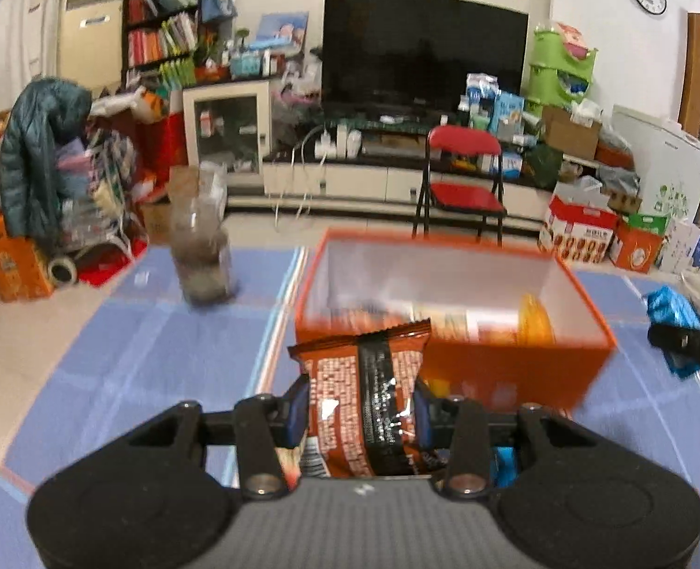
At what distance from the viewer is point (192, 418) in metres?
0.083

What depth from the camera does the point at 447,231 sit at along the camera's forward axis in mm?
1521

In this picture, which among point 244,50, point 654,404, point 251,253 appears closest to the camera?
point 654,404

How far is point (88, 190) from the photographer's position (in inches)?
39.50

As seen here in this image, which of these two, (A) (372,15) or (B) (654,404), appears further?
(A) (372,15)

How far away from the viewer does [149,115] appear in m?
1.315

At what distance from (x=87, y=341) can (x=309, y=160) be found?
4.307ft

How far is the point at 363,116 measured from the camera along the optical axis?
1.511 m

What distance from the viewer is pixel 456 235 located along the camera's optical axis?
150.7 centimetres

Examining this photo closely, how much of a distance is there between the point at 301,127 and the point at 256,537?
170.0cm

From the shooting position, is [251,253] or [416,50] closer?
[251,253]

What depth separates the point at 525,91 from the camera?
1.588 meters

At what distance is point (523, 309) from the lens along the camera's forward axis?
0.354 m

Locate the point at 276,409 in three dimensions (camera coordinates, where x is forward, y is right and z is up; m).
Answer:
(0.101, -0.023, -0.038)

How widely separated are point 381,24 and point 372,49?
0.479 feet

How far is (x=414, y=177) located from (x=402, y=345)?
142.5 centimetres

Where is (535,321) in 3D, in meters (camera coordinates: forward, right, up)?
(0.342, 0.203, -0.039)

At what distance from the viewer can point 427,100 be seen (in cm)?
153.7

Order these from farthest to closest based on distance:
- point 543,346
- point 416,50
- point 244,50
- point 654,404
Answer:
point 244,50 > point 416,50 > point 654,404 > point 543,346

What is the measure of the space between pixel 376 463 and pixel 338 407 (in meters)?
0.026

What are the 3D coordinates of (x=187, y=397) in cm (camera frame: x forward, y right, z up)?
(31.4, -16.8, -11.3)

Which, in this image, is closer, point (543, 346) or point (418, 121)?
point (543, 346)

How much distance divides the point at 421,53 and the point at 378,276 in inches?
60.31
